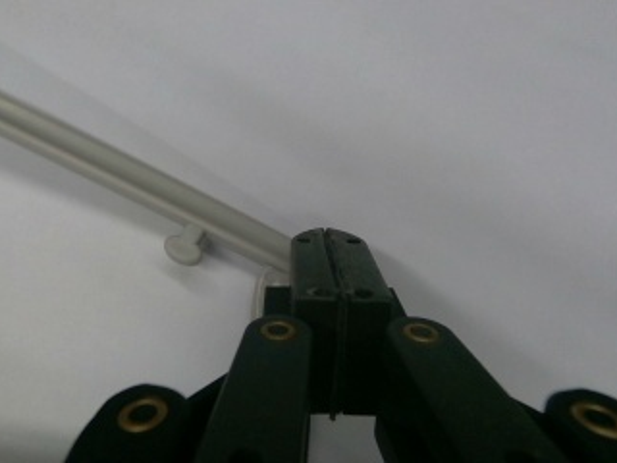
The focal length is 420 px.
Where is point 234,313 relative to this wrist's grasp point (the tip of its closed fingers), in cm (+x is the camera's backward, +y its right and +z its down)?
(-0.3, -2.3, 1.6)

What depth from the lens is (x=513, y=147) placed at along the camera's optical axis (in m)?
0.14

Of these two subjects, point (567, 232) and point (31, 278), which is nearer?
point (31, 278)

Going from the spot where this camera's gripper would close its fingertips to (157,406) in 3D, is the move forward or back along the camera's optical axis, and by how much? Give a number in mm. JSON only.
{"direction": "back", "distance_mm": 54}

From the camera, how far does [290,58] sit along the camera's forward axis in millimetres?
148

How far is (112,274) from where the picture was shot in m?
0.10

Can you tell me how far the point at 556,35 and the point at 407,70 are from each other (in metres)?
0.06

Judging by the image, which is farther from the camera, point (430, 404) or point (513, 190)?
point (513, 190)

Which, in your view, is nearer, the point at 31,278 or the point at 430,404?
the point at 430,404

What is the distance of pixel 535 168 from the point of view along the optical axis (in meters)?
0.14

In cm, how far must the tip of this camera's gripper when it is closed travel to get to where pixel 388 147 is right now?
4.9

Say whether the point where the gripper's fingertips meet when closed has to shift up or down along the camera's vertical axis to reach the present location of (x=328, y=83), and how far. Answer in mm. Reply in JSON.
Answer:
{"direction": "up", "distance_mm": 58}

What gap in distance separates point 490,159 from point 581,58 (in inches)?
2.45

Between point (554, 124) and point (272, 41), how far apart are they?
0.337 ft

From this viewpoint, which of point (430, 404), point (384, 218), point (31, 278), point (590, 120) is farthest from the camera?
point (590, 120)

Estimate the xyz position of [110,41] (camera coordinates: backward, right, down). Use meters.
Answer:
(-0.142, -0.069, -0.067)

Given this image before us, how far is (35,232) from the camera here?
0.331ft

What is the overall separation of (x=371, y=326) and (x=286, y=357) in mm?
20

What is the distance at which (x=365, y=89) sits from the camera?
146mm

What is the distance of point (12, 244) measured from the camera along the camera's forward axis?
9.8 centimetres

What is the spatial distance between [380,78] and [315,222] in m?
0.06

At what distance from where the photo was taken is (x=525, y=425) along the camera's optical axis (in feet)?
0.18

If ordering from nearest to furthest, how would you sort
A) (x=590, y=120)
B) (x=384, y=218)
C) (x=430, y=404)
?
(x=430, y=404) → (x=384, y=218) → (x=590, y=120)

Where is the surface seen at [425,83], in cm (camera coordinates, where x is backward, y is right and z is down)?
(-15.0, 4.1, -5.2)

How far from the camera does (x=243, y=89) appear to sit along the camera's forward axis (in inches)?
5.54

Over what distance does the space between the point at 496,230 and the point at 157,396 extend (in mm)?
110

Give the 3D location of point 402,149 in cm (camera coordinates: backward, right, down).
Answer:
(-13.9, 3.0, -2.7)
